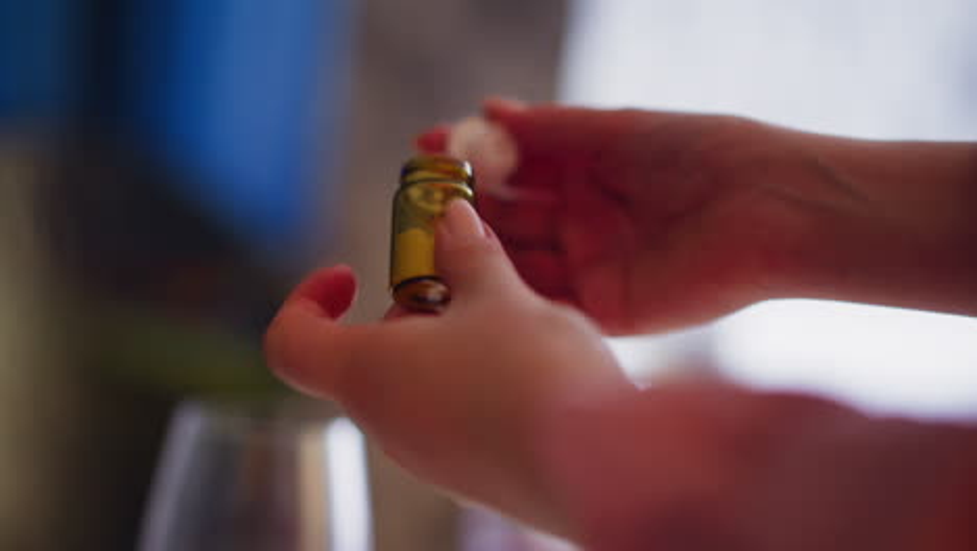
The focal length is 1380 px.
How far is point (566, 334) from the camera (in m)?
0.374
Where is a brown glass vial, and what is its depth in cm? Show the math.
Pixel: (420, 228)
Opposite edges: (410, 309), (437, 155)
Size in pixels = sqrt((437 - 410)**2 + (309 - 155)**2) = 156 px
Physical size ~ 4.8 cm
Distance from the camera = focal length * physical size / size in pixels = 1380 * 4.8 / 156 = 42.5 cm
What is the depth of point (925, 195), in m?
0.489
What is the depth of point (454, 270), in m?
0.402
